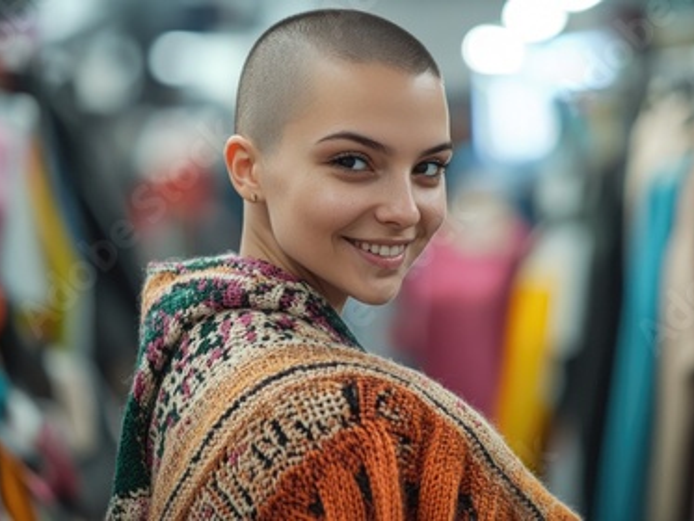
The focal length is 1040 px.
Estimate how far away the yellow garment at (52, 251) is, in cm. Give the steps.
Endpoints: (40, 139), (45, 340)
Physical size ≈ 35.7 cm
Apparent size = √((45 − 40)² + (340 − 139)²) = 201 px
Depth = focal length × physical size / apparent size = 1040 × 35.7 / 201 = 184.7 cm
